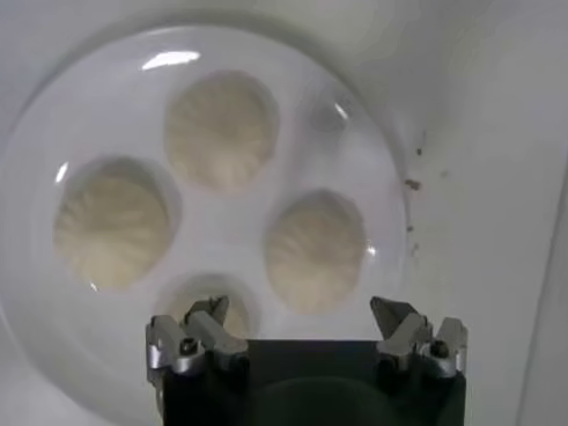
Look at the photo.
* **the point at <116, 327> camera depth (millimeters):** 292
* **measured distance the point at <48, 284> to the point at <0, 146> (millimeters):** 105
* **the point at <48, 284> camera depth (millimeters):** 277
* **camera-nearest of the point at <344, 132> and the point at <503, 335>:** point at <344, 132>
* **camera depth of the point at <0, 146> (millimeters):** 270
